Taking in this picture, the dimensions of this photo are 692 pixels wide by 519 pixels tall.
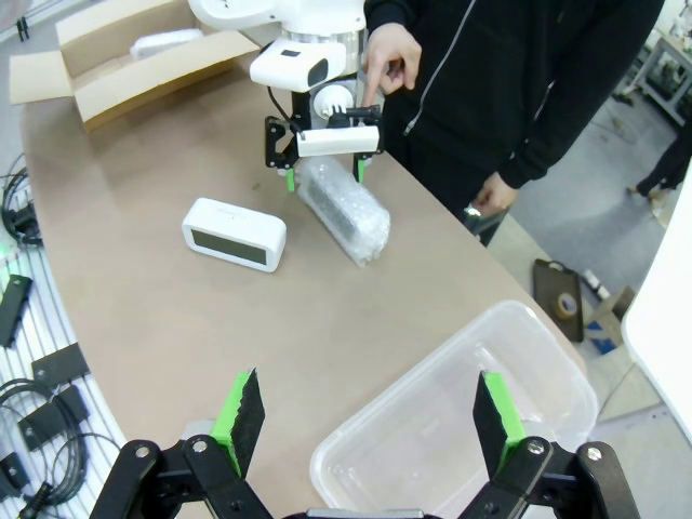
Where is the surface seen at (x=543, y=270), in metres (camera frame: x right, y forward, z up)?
(0.931, 1.707, -0.018)

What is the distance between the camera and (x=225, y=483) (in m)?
0.080

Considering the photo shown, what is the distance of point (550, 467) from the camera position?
0.276ft

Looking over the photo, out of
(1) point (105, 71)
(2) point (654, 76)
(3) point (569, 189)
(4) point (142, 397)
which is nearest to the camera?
(4) point (142, 397)

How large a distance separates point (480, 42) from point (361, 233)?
385 mm

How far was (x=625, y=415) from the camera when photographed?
0.786m

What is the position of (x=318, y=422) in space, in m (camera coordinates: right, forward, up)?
(-0.035, 0.459, -0.191)

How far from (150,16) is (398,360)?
93.5 centimetres

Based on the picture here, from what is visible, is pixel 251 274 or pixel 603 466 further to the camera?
pixel 251 274

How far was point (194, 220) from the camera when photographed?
48.8cm

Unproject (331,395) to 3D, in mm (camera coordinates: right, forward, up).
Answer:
(-19, 478, -161)

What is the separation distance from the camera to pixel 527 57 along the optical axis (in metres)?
0.543

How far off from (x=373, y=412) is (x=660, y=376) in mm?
632

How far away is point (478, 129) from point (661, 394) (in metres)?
0.646

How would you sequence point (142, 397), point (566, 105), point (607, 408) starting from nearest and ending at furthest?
point (142, 397)
point (566, 105)
point (607, 408)

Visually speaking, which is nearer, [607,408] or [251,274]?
[251,274]

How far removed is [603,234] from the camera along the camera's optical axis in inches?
78.70

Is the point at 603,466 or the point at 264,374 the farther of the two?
the point at 264,374

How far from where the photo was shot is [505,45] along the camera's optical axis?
537 mm

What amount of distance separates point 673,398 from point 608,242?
1.717 m

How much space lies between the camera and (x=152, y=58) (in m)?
0.597

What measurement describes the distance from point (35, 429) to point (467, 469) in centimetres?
69.2

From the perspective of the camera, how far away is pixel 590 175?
2241mm
